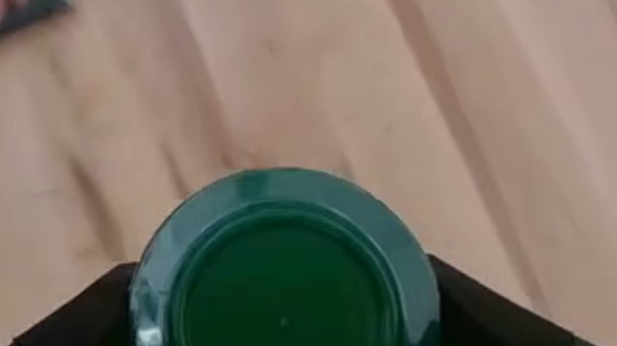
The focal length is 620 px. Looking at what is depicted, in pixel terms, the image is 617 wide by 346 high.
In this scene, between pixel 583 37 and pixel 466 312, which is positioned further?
pixel 583 37

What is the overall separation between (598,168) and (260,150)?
139mm

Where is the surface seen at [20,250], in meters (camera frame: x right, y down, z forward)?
(-0.133, 0.036, 0.271)

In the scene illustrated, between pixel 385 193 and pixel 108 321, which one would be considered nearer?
pixel 108 321

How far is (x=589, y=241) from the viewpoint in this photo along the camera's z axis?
26.3cm

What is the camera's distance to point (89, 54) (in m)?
0.293

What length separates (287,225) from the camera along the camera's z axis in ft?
0.285

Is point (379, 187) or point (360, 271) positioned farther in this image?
point (379, 187)

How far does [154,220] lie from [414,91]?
0.127 meters

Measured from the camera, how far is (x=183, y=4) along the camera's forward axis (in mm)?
296

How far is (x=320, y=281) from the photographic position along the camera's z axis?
8.6 centimetres

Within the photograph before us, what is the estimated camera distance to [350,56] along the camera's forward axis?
0.939 feet

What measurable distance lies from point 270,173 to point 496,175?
0.651 feet

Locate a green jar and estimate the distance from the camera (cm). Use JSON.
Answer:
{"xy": [285, 327], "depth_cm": 8.5}

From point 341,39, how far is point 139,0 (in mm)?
100

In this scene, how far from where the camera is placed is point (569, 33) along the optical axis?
28.4 centimetres

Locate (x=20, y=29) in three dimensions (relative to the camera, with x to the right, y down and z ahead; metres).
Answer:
(-0.145, -0.072, 0.297)

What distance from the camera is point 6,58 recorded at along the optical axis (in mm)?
294
